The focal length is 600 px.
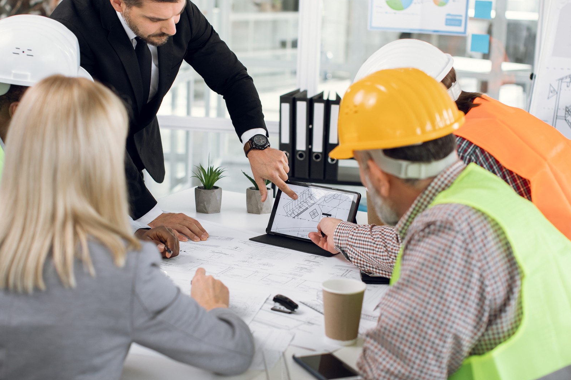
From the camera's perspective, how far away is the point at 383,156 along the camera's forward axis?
1.11 metres

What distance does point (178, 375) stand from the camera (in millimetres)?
1111

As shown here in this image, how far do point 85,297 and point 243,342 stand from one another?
1.03 feet

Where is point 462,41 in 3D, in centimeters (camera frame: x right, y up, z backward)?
(95, 80, -324)

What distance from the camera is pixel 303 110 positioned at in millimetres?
2808

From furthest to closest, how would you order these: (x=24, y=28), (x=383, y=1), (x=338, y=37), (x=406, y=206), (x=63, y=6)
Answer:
(x=338, y=37)
(x=383, y=1)
(x=63, y=6)
(x=24, y=28)
(x=406, y=206)

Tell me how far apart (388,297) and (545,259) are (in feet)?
0.88

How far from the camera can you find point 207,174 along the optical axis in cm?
214

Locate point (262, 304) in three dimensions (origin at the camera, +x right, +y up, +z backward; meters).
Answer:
(-0.05, -0.26, -1.38)

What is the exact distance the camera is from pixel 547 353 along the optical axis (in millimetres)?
1016

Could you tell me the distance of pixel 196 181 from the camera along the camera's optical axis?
11.9 feet

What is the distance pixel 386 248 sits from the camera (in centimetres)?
154

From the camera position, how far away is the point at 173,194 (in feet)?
7.92

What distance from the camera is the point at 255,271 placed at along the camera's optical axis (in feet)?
5.21

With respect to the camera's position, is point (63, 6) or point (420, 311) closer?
point (420, 311)

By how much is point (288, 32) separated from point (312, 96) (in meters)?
1.32

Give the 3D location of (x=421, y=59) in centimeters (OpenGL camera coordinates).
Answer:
(37, 36, -166)

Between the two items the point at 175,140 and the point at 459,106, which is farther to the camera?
the point at 175,140

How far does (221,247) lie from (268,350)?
64cm

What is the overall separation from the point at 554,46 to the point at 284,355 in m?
2.40

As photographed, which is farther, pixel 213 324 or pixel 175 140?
pixel 175 140

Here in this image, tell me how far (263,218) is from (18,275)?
125 centimetres

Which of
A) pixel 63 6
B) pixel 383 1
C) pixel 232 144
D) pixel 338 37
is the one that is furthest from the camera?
pixel 232 144
